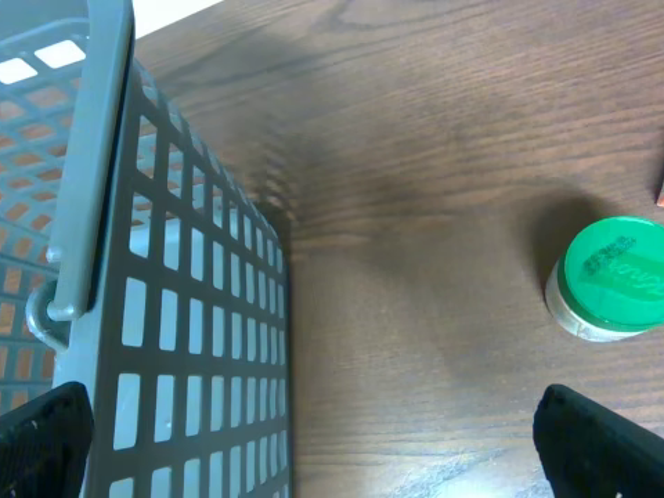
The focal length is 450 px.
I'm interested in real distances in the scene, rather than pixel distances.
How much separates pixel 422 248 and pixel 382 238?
0.036m

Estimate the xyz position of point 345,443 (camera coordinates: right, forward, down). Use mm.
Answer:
(10, 358, 155)

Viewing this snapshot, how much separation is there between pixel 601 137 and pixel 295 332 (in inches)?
11.75

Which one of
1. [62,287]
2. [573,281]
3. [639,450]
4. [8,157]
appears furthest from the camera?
[8,157]

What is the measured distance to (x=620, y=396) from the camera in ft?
1.037

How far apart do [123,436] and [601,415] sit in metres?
0.152

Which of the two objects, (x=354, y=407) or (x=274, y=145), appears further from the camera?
(x=274, y=145)

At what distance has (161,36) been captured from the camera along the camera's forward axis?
55.6 centimetres

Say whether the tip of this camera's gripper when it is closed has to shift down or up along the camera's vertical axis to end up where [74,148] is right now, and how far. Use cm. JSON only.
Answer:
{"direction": "up", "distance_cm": 6.5}

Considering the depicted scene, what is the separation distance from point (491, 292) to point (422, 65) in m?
0.227

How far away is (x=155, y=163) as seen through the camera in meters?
0.192

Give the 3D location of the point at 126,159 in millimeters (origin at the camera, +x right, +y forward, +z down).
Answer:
(-76, 163, -33)

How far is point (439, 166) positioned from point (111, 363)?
1.070 feet

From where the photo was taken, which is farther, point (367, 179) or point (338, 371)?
point (367, 179)

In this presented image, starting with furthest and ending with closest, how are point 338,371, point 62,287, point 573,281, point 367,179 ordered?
point 367,179, point 338,371, point 573,281, point 62,287

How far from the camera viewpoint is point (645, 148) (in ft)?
1.166

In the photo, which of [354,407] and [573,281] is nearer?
[573,281]

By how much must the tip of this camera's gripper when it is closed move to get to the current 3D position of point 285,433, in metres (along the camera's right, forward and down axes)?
(-0.030, 0.237, 0.103)

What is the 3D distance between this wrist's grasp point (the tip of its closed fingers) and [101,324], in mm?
73

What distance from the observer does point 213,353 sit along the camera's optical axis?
0.224m

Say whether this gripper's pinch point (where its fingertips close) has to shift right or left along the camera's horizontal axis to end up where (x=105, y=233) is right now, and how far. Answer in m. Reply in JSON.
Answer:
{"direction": "left", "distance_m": 0.066}

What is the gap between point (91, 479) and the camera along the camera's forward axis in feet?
0.428

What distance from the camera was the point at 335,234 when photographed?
16.15 inches

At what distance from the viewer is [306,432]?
14.52 inches

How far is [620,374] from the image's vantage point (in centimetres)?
32.0

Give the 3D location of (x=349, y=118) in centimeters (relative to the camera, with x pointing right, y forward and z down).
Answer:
(1.6, 44.1, -12.8)

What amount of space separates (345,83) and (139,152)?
1.018 feet
